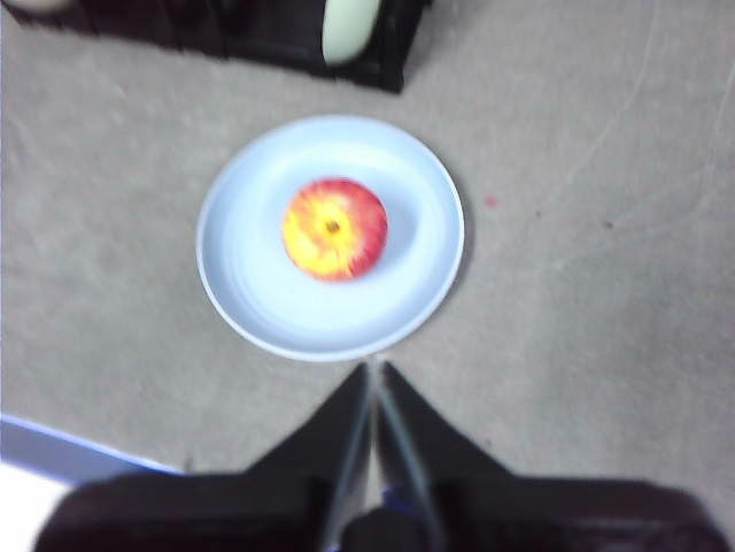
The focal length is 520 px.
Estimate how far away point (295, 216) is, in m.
0.34
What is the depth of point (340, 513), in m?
0.08
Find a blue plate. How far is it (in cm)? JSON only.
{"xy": [300, 316], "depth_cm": 38.8}
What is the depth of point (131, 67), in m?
0.49
